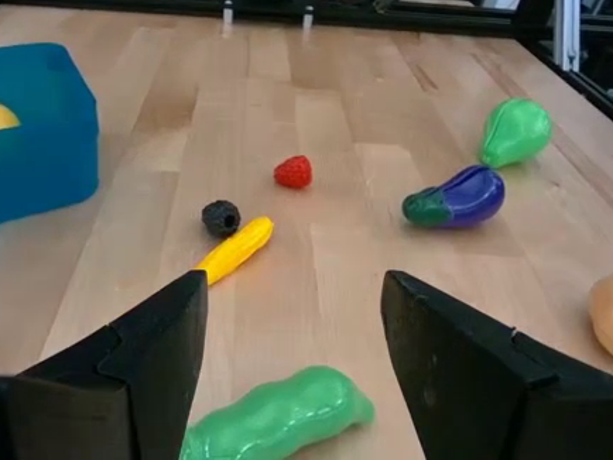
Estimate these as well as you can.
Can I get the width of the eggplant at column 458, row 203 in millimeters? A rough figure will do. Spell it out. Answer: thirty-one millimetres
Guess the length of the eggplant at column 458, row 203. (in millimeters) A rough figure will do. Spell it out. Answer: sixty-six millimetres
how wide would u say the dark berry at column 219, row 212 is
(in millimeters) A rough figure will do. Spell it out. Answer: twenty-three millimetres
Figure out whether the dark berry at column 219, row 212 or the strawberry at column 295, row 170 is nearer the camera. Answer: the dark berry
